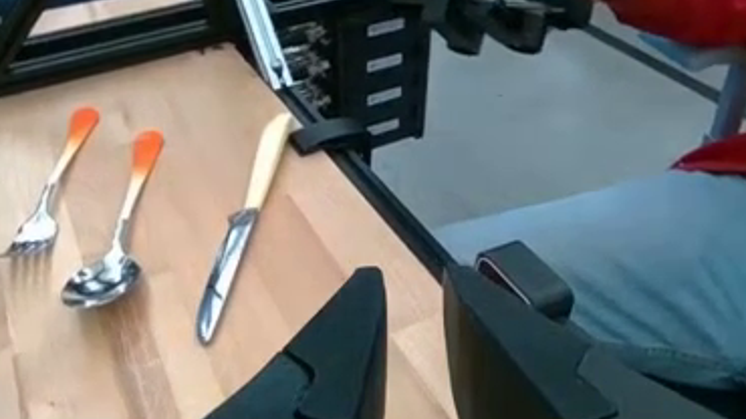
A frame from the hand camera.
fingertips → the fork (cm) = 38
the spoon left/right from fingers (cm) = 15 left
